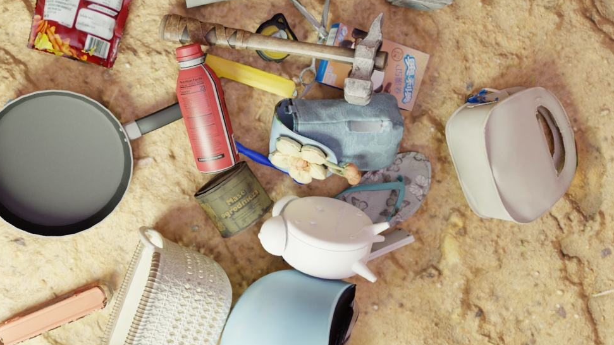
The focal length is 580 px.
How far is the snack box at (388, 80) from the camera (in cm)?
83.6
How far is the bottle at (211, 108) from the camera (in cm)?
80.3
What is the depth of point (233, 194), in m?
0.790
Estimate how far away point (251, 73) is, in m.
0.828
